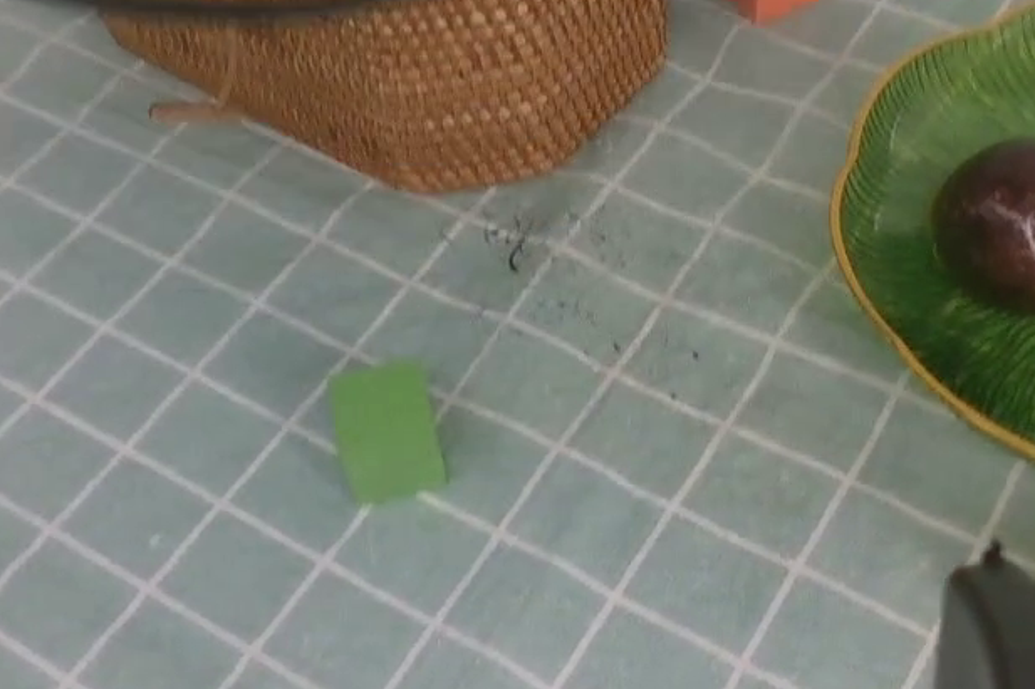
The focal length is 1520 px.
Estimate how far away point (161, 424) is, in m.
0.582
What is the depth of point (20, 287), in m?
0.636
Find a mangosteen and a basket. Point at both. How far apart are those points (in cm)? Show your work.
Mangosteen: pixel (1025, 205), depth ~ 52.1 cm
Basket: pixel (450, 88), depth ~ 58.7 cm
Gap in the image plane ~ 20.5 cm
Depth gap = 58.7 - 52.1 = 6.6 cm
Total distance = sqrt(gap in the image plane**2 + depth gap**2) = sqrt(20.5**2 + 6.6**2) = 21.5 cm
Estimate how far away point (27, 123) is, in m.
0.701
